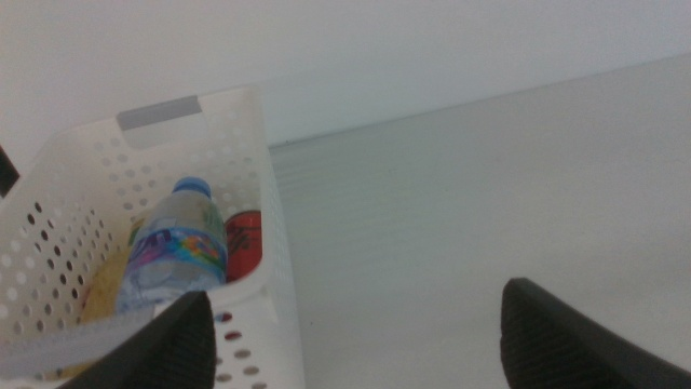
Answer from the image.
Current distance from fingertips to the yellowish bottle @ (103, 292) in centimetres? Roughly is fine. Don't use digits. Thirty-six centimetres.
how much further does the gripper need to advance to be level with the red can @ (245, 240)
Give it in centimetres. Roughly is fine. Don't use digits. Twenty-seven centimetres.
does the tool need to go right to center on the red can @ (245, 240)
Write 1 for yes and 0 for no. 0
